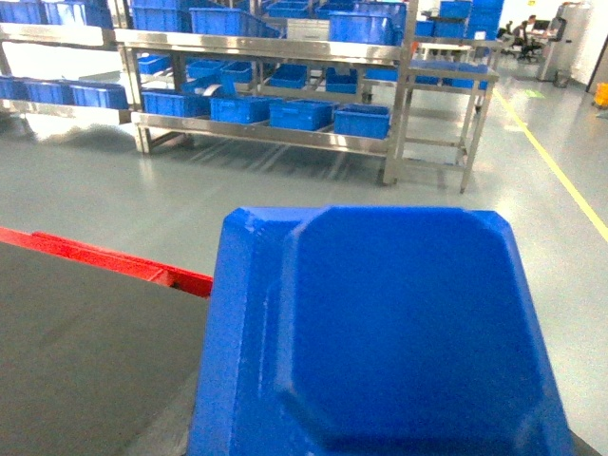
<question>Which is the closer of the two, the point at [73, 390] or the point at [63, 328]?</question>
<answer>The point at [73, 390] is closer to the camera.</answer>
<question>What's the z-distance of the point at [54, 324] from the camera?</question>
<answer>I'd estimate 38.7 centimeters.</answer>
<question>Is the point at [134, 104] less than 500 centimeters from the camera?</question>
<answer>Yes</answer>
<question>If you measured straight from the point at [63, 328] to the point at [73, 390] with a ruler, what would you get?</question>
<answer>Approximately 8.6 centimeters.</answer>
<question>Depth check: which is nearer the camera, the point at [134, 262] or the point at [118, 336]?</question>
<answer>The point at [118, 336] is nearer.</answer>
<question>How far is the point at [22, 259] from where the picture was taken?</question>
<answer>Looks like 47.9 centimeters.</answer>
